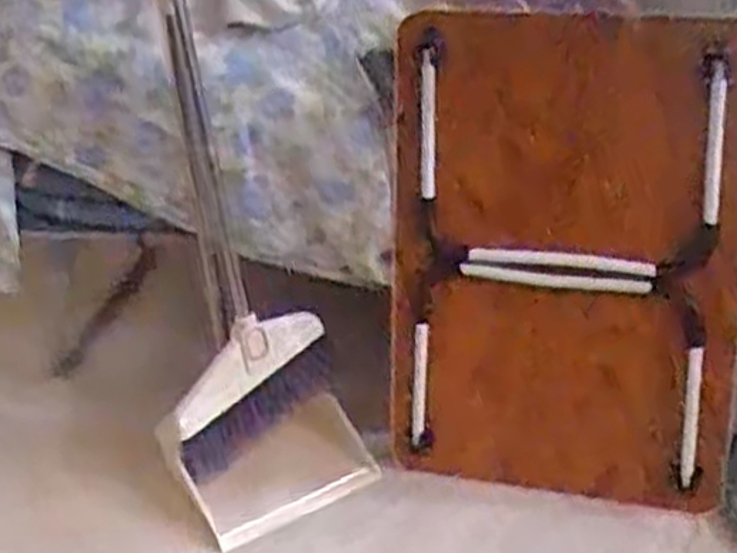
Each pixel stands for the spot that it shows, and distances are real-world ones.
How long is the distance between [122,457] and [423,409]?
44.6cm

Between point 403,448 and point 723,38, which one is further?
point 403,448

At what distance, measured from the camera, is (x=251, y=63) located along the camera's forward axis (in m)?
1.487

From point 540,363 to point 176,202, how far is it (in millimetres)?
566

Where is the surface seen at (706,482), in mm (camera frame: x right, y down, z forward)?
(458, 279, 1462)

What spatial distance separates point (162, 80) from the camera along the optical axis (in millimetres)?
1396

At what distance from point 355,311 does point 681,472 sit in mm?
513

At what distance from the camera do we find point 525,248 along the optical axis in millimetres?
1499

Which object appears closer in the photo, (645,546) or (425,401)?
(645,546)

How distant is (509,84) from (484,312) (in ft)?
1.058

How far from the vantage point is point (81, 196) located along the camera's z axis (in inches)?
59.50

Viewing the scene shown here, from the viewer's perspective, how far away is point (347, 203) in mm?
1489

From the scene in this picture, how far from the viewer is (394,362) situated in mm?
1603

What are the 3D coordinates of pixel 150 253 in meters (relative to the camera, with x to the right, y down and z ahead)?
(-0.319, -0.034, 1.577)

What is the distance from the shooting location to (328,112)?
142.6 centimetres

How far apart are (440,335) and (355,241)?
0.181m

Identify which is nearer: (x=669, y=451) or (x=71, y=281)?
(x=669, y=451)

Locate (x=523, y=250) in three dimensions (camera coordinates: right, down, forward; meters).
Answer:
(0.217, -0.037, 1.502)

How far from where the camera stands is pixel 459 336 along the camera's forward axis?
154.3cm

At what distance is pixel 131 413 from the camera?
1610 millimetres

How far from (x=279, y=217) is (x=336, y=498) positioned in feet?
1.318
